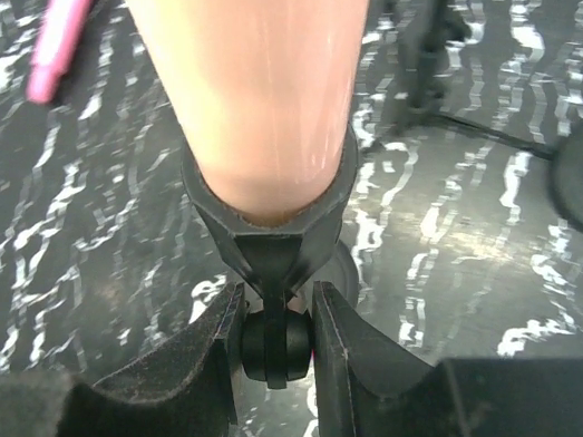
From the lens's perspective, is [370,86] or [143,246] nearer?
[370,86]

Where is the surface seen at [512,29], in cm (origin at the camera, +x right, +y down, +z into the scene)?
(20.1, -17.2, 44.2)

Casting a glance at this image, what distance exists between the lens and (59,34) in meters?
0.501

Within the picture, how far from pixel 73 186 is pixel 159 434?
1.700 ft

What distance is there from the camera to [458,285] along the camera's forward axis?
0.435 m

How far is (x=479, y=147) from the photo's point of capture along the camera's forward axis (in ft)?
1.444

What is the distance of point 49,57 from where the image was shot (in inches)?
19.71

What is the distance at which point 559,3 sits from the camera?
0.436 meters

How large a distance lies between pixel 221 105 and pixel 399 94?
15.92 inches

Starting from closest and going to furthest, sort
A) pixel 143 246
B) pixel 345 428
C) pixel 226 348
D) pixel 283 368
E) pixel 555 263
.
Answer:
pixel 345 428, pixel 226 348, pixel 283 368, pixel 555 263, pixel 143 246

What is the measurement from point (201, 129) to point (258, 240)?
0.035m

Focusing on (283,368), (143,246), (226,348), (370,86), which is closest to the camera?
(226,348)

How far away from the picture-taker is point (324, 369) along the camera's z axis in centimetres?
11.0

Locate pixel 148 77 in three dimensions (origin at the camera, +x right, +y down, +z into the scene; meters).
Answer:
(-0.150, -0.148, 0.508)

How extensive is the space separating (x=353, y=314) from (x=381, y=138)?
1.208 feet

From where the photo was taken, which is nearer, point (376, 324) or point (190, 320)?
point (376, 324)

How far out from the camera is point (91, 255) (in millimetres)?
506

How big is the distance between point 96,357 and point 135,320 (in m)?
0.059

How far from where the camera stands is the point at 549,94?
432 mm

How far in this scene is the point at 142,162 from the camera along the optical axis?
502mm

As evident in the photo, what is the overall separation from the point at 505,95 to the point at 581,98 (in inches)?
2.49

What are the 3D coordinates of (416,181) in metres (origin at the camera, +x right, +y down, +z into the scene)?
(0.115, -0.034, 0.448)

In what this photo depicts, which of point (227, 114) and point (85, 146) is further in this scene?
point (85, 146)
